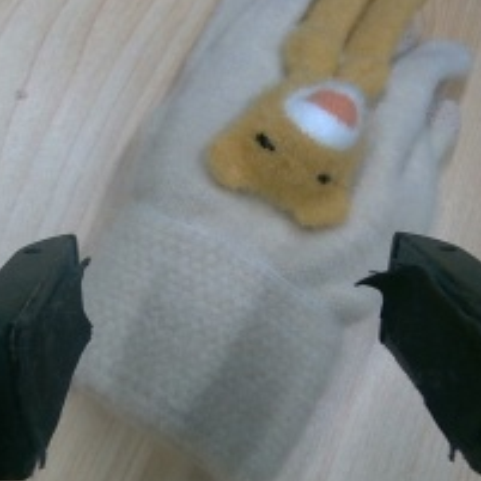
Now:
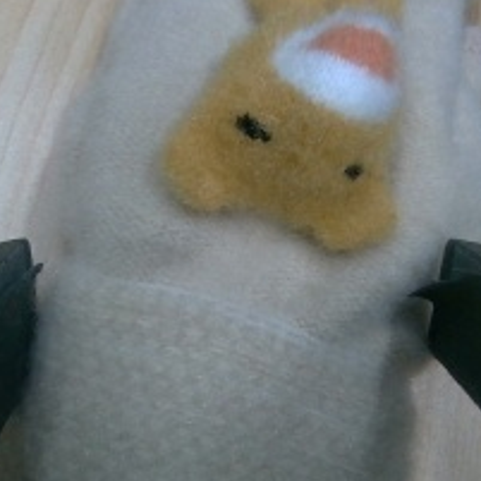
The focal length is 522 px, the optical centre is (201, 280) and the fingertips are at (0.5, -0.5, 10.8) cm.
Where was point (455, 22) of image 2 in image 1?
[425, 97]
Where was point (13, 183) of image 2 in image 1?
[102, 156]
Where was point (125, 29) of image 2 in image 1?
[198, 67]
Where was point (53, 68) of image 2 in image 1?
[141, 81]
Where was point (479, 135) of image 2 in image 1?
[425, 175]
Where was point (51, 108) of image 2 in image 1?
[136, 109]
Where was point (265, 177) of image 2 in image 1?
[268, 173]
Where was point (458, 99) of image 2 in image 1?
[414, 149]
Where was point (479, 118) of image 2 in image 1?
[428, 165]
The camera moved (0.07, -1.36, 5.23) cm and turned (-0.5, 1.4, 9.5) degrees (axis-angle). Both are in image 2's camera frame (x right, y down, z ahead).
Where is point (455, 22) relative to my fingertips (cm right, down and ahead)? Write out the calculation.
Same point in image 1: (425, 97)
Lens distortion: small
Without the rotation = (425, 97) rotated by (0.5, -1.4, -9.5) degrees = (378, 60)
Parallax in x = 378 − 455 = -77 px
Pixels from centre = 378 − 201 = 177 px
Depth = (focal length × move right − pixels from centre × move ahead) ÷ parallax = (522 × 0.07 − 177 × 5.23) ÷ (-77) = (36.54 − 925.71) ÷ (-77) = -889.17 ÷ (-77) = 11.5 cm
Right of the camera = (x − centre x) × depth ÷ focal length = (455 − 201) × 11.5 ÷ 522 = 5.6 cm
Down from the camera = (y − centre y) × depth ÷ focal length = (22 − 280) × 11.5 ÷ 522 = -5.7 cm
Offset = (right, down, depth) − fingertips = (5.6, -5.7, 11.5) − (0.5, -0.5, 10.8) = (5.1, -5.2, 0.7) cm
Is that point where the fingertips would close? no
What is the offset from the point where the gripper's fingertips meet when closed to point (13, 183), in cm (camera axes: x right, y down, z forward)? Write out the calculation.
Same point in image 1: (102, 156)
Lens distortion: small
Without the rotation = (102, 156) rotated by (0.5, -1.4, -9.5) degrees = (69, 170)
Parallax in x = 69 − 13 = 56 px
Pixels from centre = 69 − 201 = -132 px
Depth = (focal length × move right − pixels from centre × move ahead) ÷ parallax = (522 × 0.07 − (-132) × 5.23) ÷ 56 = (36.54 − (-690.36)) ÷ 56 = 726.9 ÷ 56 = 13.0 cm
Right of the camera = (x − centre x) × depth ÷ focal length = (13 − 201) × 13.0 ÷ 522 = -4.7 cm
Down from the camera = (y − centre y) × depth ÷ focal length = (183 − 280) × 13.0 ÷ 522 = -2.4 cm
Offset = (right, down, depth) − fingertips = (-4.7, -2.4, 13.0) − (0.5, -0.5, 10.8) = (-5.2, -1.9, 2.2) cm
Is that point where the fingertips would close? no
